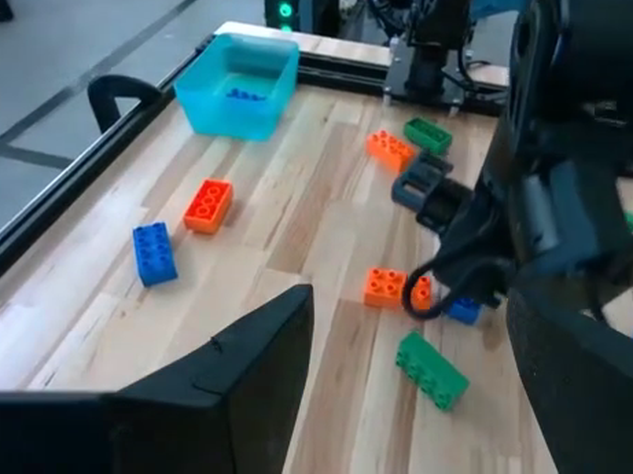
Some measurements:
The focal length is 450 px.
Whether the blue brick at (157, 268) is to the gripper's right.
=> No.
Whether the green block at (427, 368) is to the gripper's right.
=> Yes.
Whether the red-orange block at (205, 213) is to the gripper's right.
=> No.
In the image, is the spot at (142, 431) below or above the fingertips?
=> Below.
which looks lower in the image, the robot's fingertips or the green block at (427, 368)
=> The green block at (427, 368).
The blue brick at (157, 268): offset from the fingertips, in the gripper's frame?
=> 22.0 cm left, 12.1 cm down, 28.4 cm forward.
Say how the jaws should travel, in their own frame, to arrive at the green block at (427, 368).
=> 3.0 cm right, 17.6 cm down, 20.8 cm forward.
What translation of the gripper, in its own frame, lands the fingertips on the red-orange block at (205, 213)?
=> 19.3 cm left, 8.8 cm down, 35.0 cm forward.
